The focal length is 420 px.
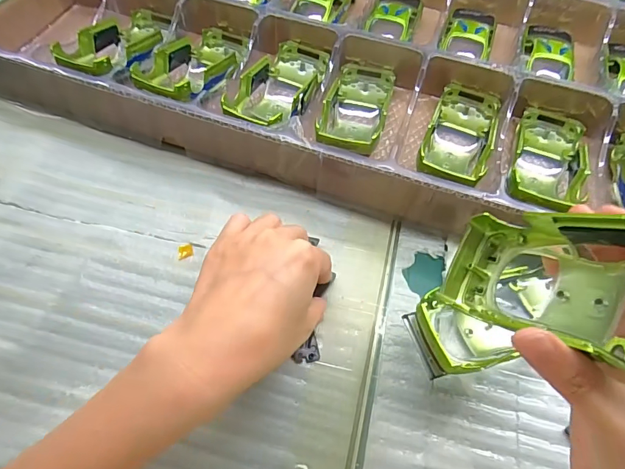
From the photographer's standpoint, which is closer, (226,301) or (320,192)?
(226,301)

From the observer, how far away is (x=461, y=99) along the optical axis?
0.396 metres

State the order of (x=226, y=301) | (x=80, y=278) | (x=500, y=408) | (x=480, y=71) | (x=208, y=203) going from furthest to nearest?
1. (x=480, y=71)
2. (x=208, y=203)
3. (x=80, y=278)
4. (x=500, y=408)
5. (x=226, y=301)

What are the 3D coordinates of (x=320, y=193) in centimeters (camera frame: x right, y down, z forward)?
(0.7, -3.4, 34.4)

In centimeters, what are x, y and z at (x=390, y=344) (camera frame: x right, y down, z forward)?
(5.4, 7.6, 29.0)

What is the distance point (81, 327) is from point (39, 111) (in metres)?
0.228

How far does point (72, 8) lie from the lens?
0.468 m

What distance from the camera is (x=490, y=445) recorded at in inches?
10.09

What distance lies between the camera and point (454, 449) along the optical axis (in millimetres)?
253

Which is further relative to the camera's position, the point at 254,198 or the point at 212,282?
the point at 254,198

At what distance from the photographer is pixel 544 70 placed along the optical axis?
15.75 inches

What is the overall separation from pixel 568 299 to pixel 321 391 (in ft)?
0.507

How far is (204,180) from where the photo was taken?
351 mm

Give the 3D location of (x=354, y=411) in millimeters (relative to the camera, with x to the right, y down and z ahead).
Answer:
(27, 113, 268)

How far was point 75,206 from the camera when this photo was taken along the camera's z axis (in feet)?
1.117

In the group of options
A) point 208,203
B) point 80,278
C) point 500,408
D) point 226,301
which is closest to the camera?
point 226,301

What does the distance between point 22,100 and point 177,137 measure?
16.2cm

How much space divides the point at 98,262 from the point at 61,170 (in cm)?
10.4

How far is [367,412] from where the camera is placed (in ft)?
0.878

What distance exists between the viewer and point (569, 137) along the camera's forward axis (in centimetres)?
37.7

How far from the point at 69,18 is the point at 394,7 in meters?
0.354

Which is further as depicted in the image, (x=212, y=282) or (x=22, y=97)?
(x=22, y=97)

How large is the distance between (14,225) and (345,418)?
287 mm
